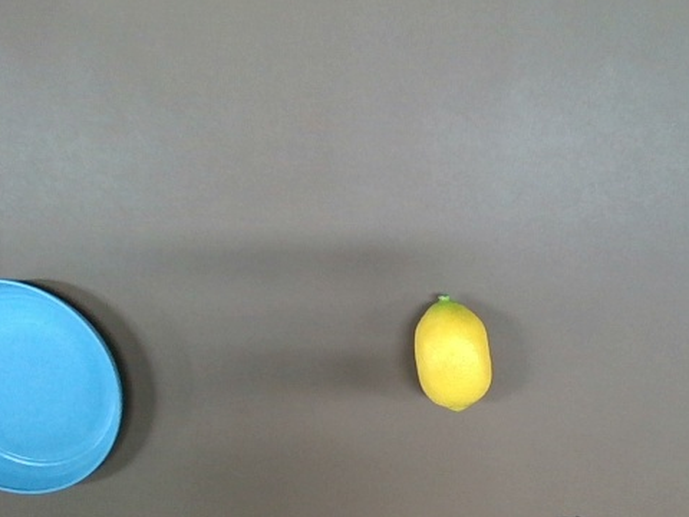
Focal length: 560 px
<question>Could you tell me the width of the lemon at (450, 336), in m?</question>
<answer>0.058</answer>
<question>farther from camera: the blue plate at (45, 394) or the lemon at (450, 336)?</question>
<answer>blue plate</answer>
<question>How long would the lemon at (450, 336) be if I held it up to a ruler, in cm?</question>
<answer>9.1</answer>
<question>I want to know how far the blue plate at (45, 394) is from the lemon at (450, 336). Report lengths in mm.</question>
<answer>376</answer>
